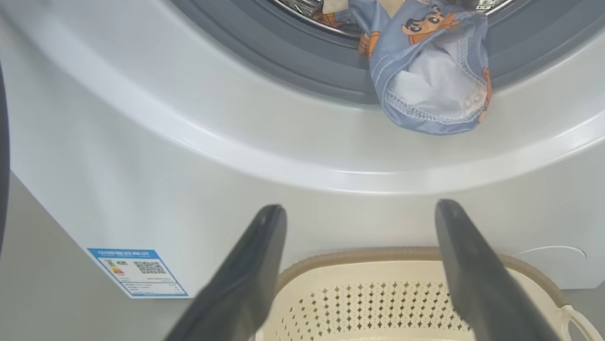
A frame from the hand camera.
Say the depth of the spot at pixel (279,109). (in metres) Around 0.293 m.
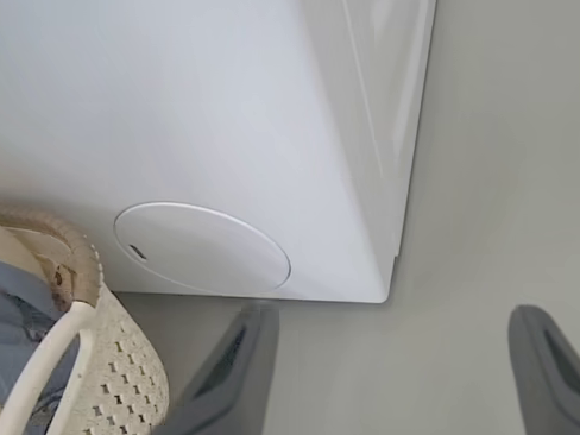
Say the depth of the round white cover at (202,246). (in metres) Around 0.358 m.
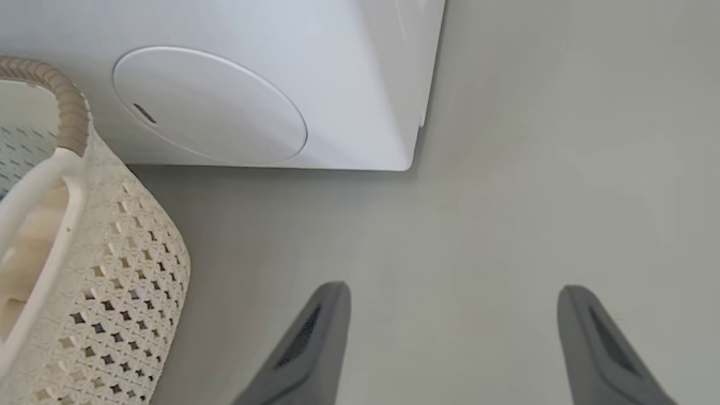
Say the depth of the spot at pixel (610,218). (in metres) Around 0.303 m.
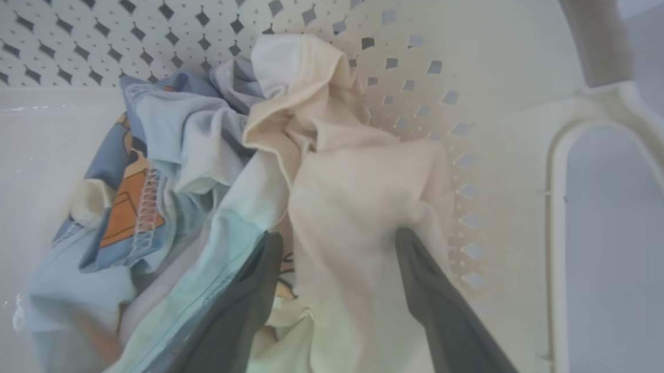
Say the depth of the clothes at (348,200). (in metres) Around 0.097 m.
